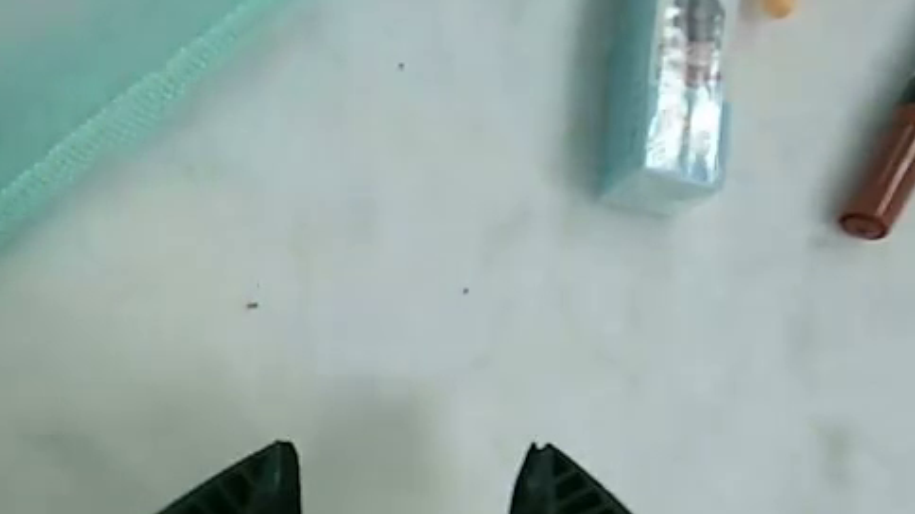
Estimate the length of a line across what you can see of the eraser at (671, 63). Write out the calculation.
True span ≈ 2.6 cm
Endpoints: (610, 58), (727, 69)
Span in pixels = √((727 − 610)² + (69 − 58)²) = 118 px
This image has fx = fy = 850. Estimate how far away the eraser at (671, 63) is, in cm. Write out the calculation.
Distance = focal length × true span / span in pixels = 850 × 2.6 / 118 = 18.7 cm
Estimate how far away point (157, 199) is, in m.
0.180
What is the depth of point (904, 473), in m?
0.193
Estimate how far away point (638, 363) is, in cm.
18.9
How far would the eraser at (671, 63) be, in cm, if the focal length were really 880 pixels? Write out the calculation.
Distance = focal length × true span / span in pixels = 880 × 2.6 / 118 = 19.4 cm
